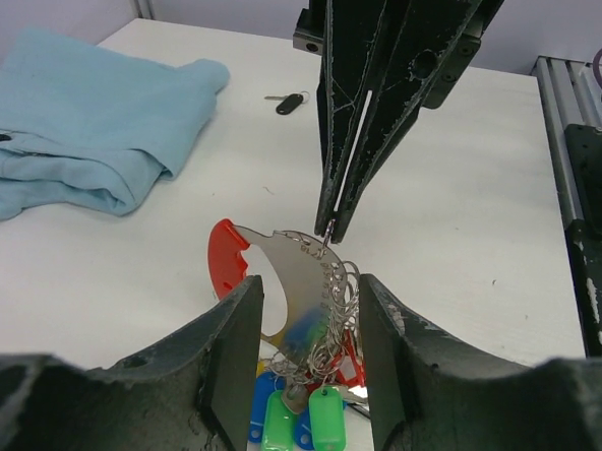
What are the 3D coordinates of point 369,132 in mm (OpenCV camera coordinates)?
(25, -34, 146)

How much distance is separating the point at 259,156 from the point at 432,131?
225 millimetres

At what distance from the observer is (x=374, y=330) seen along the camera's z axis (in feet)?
0.331

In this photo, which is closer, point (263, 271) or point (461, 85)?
point (263, 271)

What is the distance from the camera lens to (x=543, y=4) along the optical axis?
59.3 centimetres

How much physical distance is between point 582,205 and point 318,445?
368 millimetres

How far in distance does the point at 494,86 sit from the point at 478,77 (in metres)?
0.032

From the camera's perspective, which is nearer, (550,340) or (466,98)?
(550,340)

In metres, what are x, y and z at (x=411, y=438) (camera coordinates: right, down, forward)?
(0.018, 0.035, 0.063)

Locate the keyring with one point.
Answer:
(290, 277)

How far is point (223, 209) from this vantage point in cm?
41.0

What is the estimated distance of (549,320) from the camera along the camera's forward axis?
32.5 centimetres

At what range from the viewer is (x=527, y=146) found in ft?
1.597

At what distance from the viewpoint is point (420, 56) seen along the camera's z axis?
12.9 centimetres

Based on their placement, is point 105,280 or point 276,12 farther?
point 276,12

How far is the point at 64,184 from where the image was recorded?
404 millimetres

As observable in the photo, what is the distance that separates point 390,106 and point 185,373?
11.2 cm

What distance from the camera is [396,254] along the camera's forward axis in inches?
14.63

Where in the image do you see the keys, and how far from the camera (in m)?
(326,420), 0.250 m
